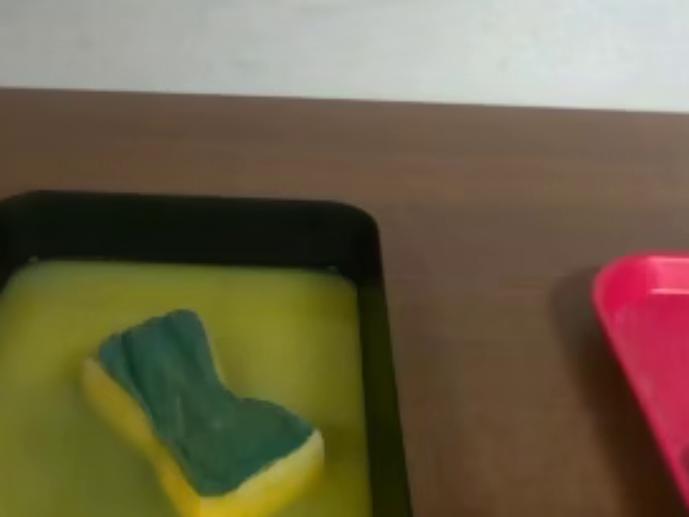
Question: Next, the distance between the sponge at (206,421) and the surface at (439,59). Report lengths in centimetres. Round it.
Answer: About 39 cm

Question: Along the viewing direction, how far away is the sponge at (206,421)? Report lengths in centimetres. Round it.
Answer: About 29 cm

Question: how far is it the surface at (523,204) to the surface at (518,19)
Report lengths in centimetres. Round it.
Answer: About 16 cm

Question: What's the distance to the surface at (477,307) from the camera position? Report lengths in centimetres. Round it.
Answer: About 41 cm

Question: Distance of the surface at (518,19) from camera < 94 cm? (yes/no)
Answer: Yes

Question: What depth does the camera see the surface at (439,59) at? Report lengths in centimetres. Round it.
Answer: About 60 cm

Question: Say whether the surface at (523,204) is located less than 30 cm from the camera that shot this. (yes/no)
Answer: No

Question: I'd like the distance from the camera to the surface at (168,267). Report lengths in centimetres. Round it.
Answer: About 41 cm

